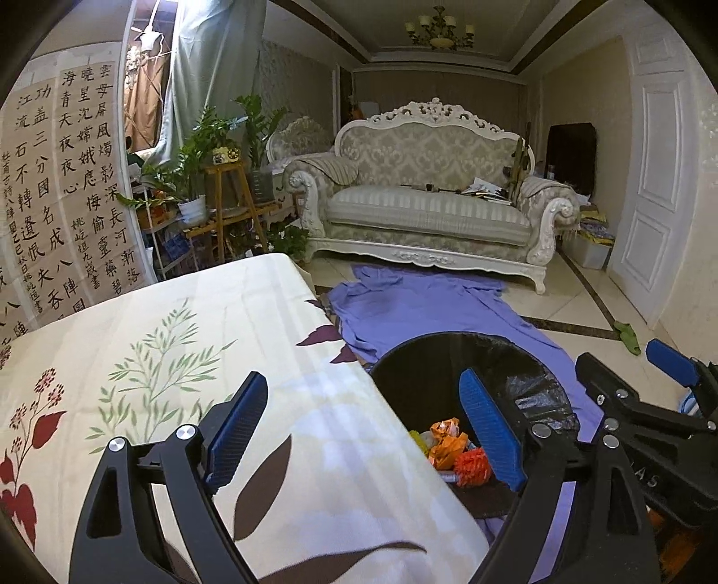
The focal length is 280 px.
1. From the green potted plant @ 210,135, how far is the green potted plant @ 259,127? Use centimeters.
~26.7 centimetres
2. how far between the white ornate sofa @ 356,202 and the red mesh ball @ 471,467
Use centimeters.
~153.5 centimetres
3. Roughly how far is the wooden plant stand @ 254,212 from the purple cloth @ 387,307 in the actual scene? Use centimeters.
~85.9 centimetres
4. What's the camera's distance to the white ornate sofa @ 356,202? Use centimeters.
~157.6 centimetres
